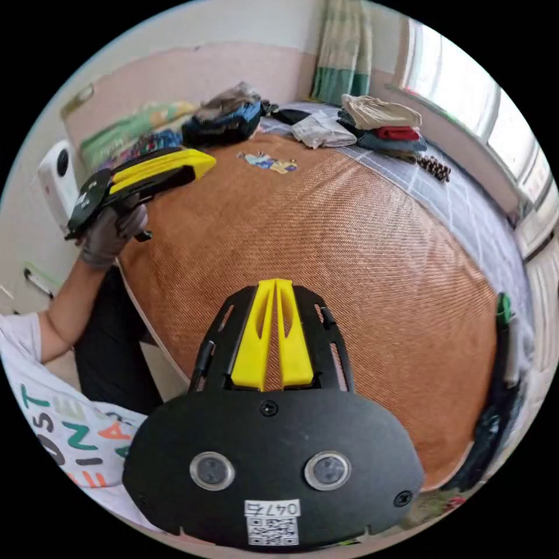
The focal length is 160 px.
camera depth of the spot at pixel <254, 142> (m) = 0.53
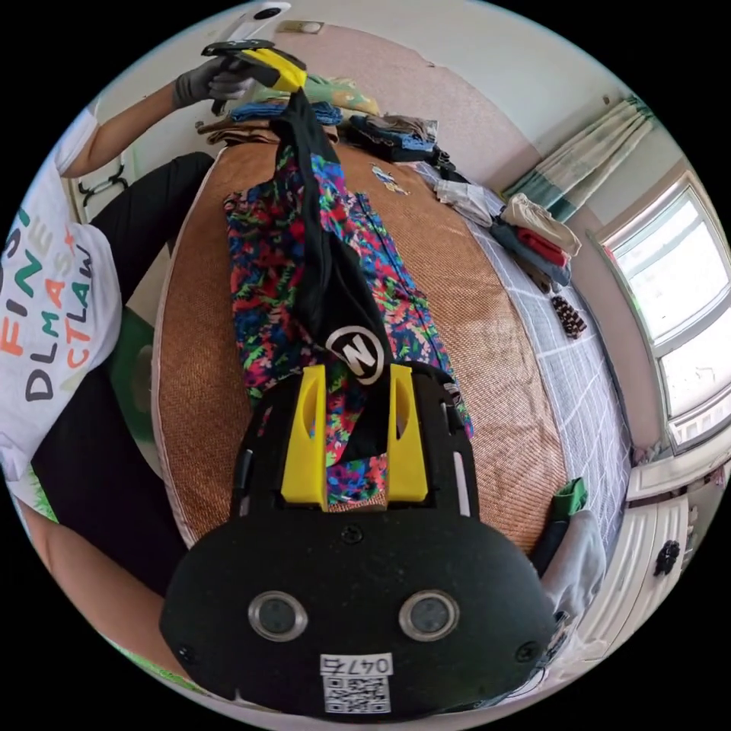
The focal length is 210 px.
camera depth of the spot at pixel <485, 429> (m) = 0.37
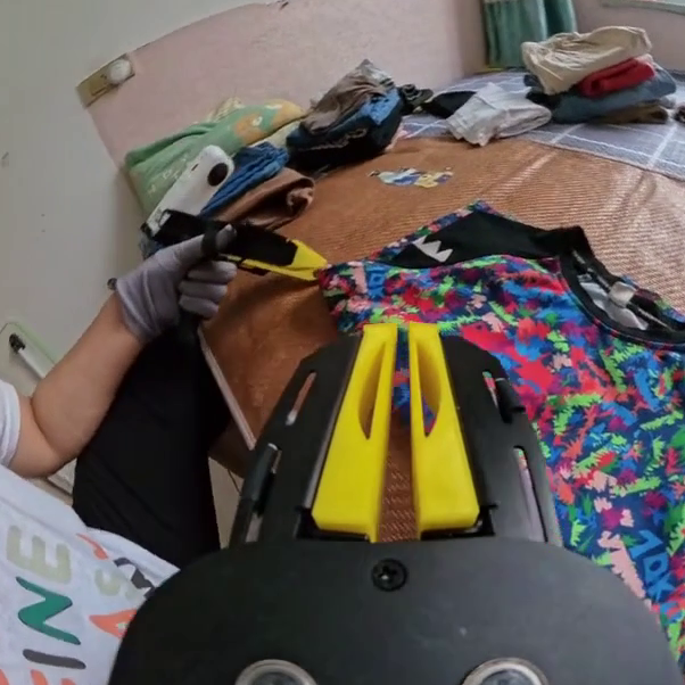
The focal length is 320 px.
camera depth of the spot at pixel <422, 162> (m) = 0.72
